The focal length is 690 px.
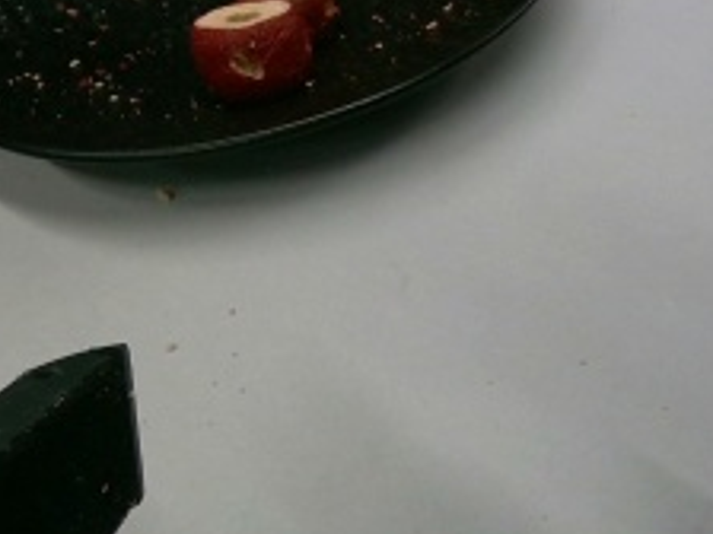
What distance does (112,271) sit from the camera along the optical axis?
0.180 meters

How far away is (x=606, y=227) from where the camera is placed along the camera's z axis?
0.160 meters

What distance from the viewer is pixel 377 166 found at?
189mm

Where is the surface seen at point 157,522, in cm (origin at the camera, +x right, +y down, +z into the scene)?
(-3.7, 4.9, 13.2)

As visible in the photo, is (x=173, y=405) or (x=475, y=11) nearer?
(x=173, y=405)

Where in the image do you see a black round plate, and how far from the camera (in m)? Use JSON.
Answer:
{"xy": [23, 65], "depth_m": 0.225}

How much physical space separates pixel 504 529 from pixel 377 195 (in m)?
0.092

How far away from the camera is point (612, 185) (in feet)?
0.551

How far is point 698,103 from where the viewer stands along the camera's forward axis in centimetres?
18.3

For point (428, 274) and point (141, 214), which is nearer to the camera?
point (428, 274)

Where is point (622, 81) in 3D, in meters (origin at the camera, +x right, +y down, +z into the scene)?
(0.076, -0.053, 0.195)

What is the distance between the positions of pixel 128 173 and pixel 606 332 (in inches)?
5.52

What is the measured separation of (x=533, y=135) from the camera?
18.6 cm

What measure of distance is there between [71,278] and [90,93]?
0.062 meters

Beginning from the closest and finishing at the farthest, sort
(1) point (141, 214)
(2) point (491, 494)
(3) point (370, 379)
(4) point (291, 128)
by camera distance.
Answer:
(2) point (491, 494)
(3) point (370, 379)
(4) point (291, 128)
(1) point (141, 214)

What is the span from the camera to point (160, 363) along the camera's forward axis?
15.7 cm

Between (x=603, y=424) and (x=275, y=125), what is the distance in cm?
10.1

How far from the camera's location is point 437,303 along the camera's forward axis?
15.4cm
